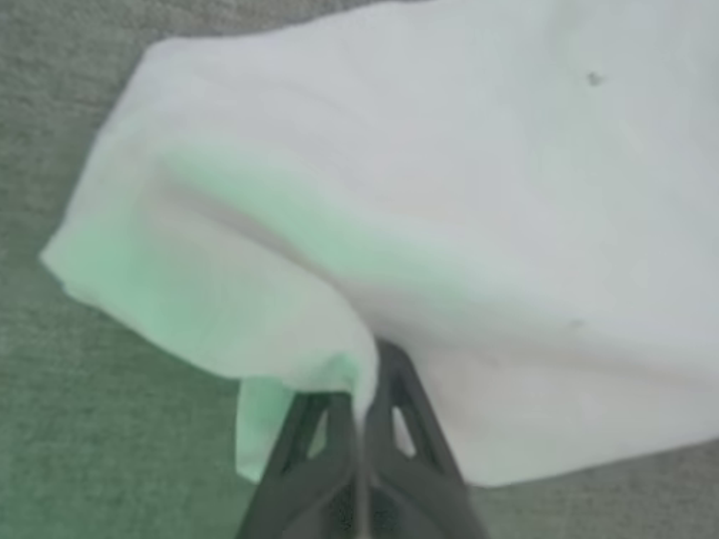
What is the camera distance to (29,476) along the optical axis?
99 millimetres

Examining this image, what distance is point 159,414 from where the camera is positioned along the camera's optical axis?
104mm

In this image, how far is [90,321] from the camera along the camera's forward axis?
0.102 metres

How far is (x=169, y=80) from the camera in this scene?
0.103 m

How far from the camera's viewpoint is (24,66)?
10.0cm

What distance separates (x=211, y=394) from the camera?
107 mm

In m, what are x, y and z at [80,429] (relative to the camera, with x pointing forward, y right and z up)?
(0.101, -0.041, -0.023)

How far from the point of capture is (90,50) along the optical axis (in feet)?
0.338

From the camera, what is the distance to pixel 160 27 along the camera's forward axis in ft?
0.350

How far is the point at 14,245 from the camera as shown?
0.099m

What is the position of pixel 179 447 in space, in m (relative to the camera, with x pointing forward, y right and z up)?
(0.105, -0.027, -0.027)
